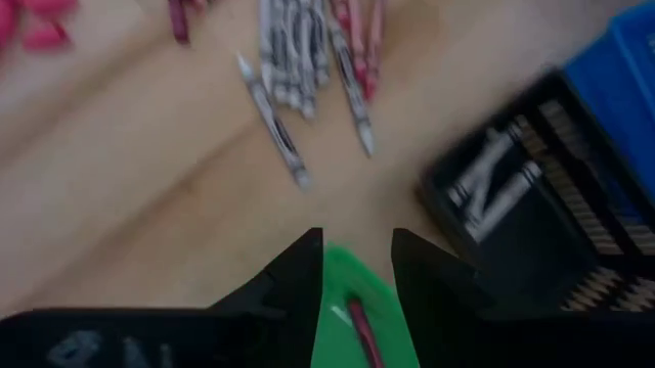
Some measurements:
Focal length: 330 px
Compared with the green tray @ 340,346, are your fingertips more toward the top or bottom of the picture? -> top
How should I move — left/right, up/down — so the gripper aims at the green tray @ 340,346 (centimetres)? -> 0.4 left, 10.8 down
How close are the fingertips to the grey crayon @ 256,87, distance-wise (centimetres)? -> 13.9
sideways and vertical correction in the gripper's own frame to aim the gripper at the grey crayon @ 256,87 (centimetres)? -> 5.7 left, 4.3 up
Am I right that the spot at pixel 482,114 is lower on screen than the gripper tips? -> no
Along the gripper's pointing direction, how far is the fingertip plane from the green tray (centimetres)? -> 6.3
